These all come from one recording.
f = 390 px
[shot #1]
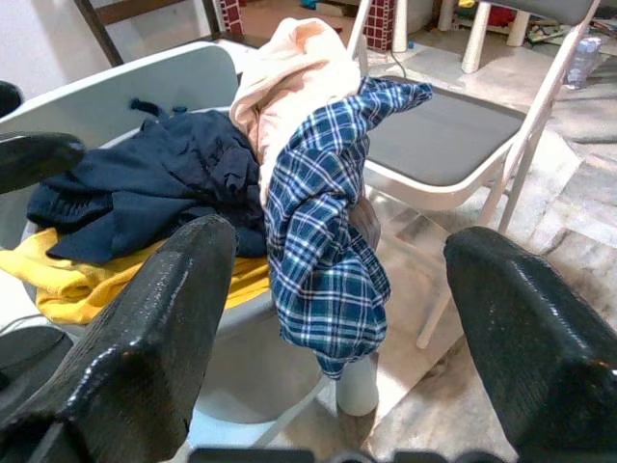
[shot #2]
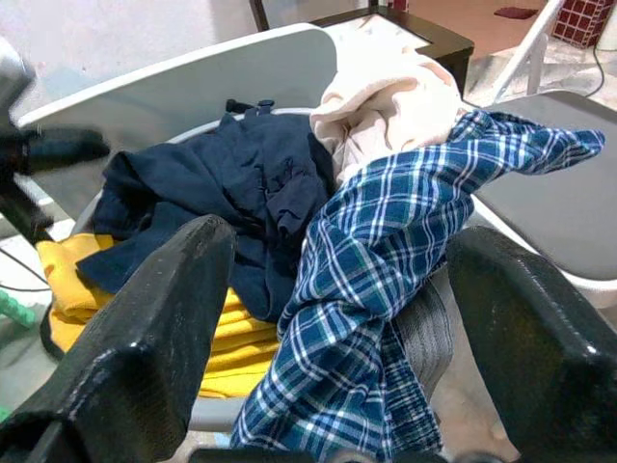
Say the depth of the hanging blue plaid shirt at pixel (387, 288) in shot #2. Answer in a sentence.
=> The hanging blue plaid shirt at pixel (387, 288) in shot #2 lies at roughly 7.0 inches from the camera.
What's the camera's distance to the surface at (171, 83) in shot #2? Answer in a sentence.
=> The surface at (171, 83) in shot #2 is at a depth of 16.7 inches.
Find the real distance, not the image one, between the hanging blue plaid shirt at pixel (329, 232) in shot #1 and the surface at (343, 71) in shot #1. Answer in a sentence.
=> The hanging blue plaid shirt at pixel (329, 232) in shot #1 and the surface at (343, 71) in shot #1 sit about 7.4 inches from each other.
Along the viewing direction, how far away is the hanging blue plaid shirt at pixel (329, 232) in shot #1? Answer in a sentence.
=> The hanging blue plaid shirt at pixel (329, 232) in shot #1 has a depth from the camera of 9.8 inches.
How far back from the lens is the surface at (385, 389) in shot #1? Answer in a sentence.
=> From the look of it, the surface at (385, 389) in shot #1 is 32.8 inches from the camera.
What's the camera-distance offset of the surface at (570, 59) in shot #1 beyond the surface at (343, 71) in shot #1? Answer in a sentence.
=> How much farther the surface at (570, 59) in shot #1 is than the surface at (343, 71) in shot #1 from the camera: 10.4 inches.
